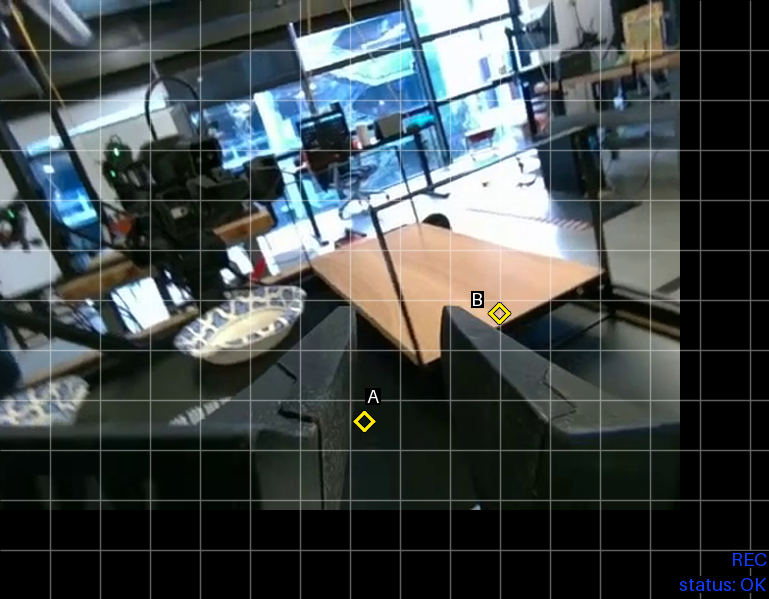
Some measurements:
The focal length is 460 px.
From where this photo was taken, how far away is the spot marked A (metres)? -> 0.38 m.
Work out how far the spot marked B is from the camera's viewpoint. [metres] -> 0.39 m.
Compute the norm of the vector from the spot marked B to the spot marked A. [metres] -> 0.15 m.
